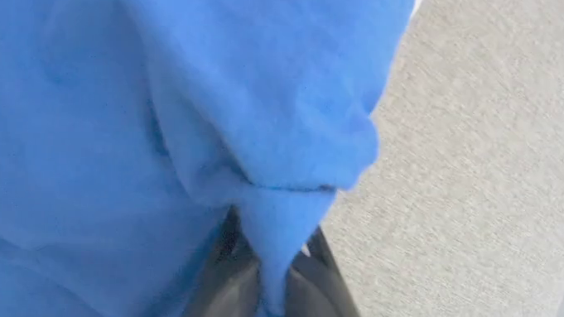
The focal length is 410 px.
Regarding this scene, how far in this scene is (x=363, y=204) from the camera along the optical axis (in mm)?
191

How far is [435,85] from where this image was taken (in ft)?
0.685

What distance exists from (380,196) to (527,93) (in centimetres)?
11.9

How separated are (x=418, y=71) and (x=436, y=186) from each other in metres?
0.058

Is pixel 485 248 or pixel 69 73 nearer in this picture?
pixel 69 73

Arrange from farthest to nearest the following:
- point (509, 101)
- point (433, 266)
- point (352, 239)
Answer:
point (509, 101) > point (433, 266) > point (352, 239)

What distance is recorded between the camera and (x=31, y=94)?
97 mm

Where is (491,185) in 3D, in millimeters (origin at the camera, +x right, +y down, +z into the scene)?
(113, 15, 229)

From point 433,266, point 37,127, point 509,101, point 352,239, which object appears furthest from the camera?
point 509,101

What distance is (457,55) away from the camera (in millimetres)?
216

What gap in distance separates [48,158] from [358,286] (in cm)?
14.5

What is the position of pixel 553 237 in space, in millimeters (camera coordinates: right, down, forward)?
(166, 48, 259)

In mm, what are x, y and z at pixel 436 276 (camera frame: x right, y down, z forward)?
(78, 60, 213)

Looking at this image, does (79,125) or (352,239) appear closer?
(79,125)

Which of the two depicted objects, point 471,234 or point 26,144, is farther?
point 471,234

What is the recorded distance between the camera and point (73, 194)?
0.099m

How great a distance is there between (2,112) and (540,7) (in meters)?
0.279

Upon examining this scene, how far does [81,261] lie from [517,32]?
24.8cm

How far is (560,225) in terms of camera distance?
0.261 m

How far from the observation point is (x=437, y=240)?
0.212 meters

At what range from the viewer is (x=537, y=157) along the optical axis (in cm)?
24.7

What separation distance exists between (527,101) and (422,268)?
118 mm

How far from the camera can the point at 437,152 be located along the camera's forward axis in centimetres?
21.0
